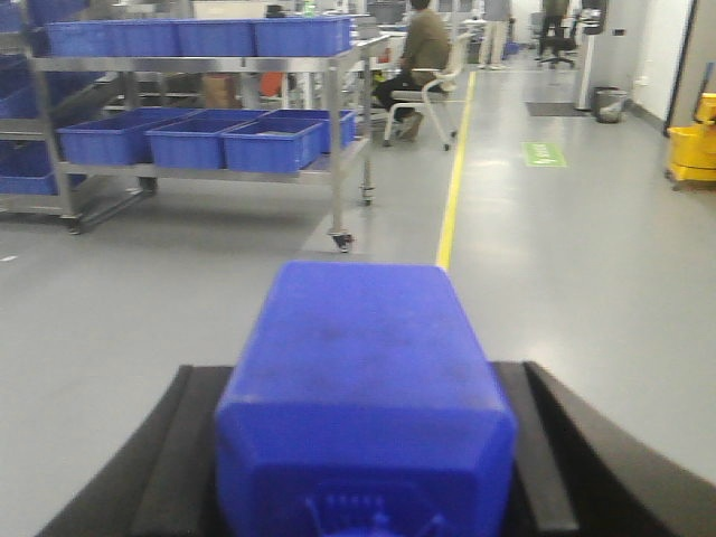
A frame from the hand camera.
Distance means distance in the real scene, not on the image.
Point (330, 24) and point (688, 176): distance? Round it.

2.3 metres.

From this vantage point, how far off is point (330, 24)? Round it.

2.2 metres.

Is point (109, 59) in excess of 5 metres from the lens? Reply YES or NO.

NO.

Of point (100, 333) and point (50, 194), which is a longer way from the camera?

Point (50, 194).

